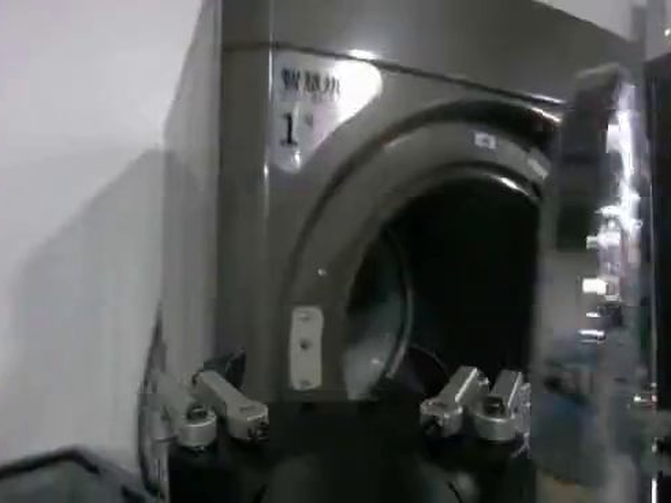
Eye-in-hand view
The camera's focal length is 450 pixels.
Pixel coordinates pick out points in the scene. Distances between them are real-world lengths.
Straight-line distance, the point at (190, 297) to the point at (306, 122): 10.0 inches.
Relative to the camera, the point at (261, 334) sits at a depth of 17.4 inches.
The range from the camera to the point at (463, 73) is 21.4 inches.
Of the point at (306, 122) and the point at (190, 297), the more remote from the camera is the point at (190, 297).
